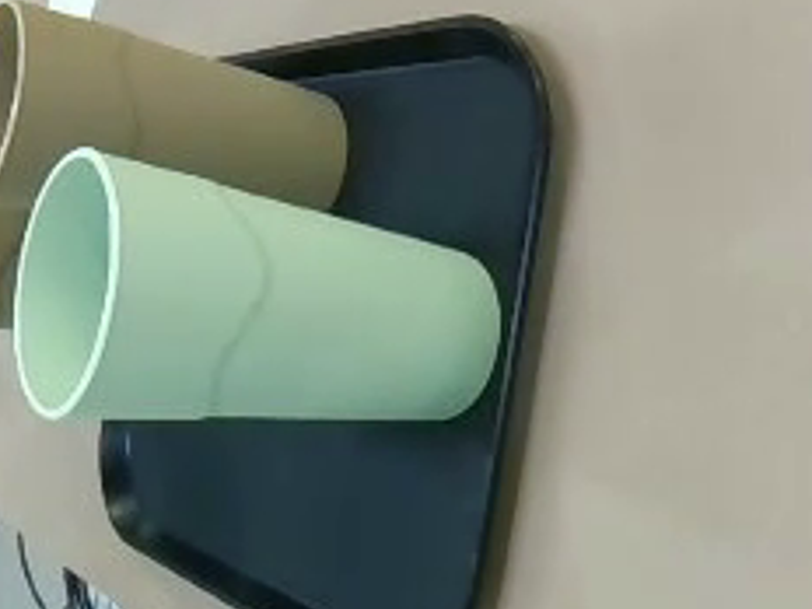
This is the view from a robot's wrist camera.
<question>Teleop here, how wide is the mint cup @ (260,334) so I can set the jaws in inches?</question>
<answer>2.9 inches</answer>
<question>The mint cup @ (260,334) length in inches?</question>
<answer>6.8 inches</answer>
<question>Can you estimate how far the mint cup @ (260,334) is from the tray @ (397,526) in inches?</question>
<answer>5.4 inches</answer>
